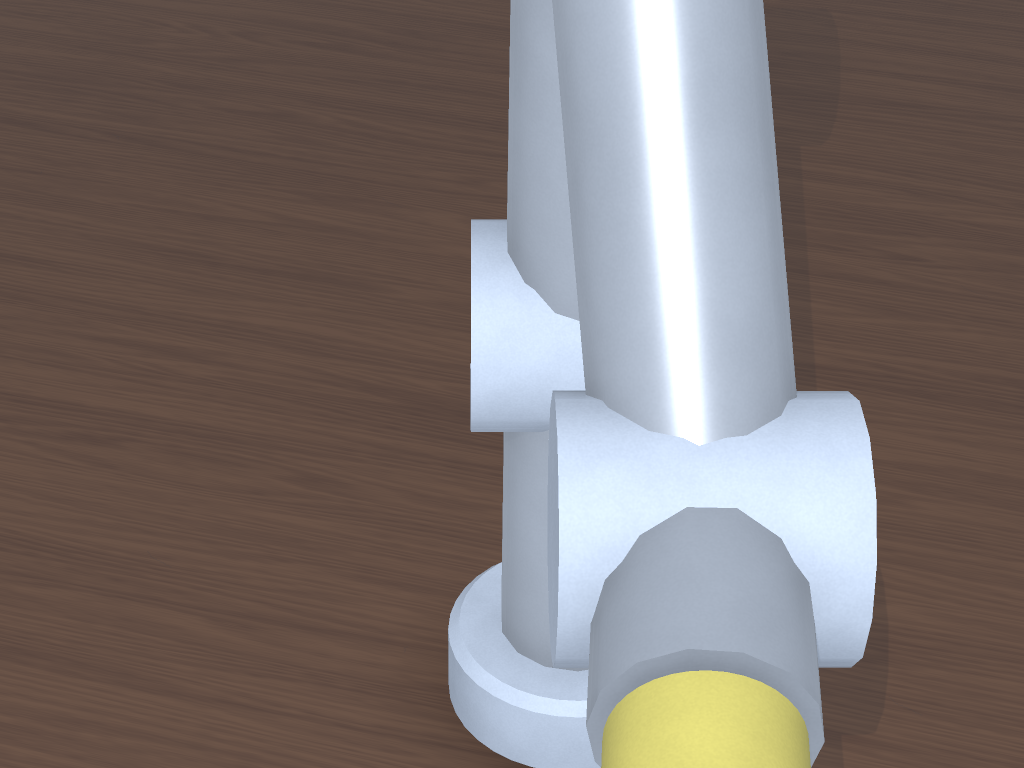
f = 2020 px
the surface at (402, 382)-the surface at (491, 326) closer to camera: the surface at (491, 326)
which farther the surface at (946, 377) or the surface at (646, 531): the surface at (946, 377)
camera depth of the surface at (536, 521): 68.0 cm
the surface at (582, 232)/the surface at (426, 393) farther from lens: the surface at (426, 393)
